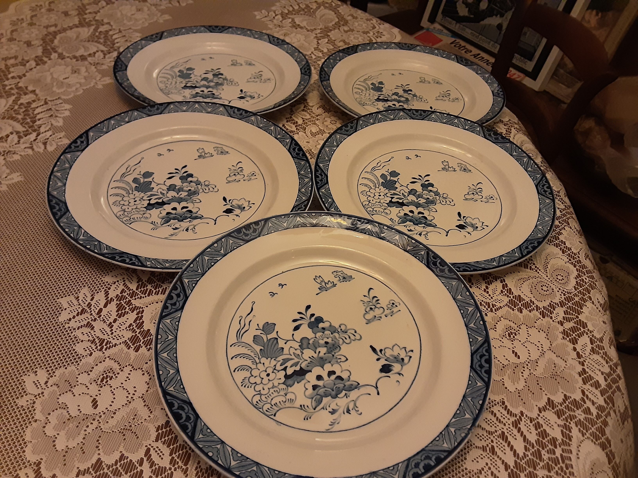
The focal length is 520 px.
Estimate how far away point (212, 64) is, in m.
0.669
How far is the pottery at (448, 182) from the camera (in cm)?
55.0
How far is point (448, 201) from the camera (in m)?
0.537
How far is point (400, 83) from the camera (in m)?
0.696
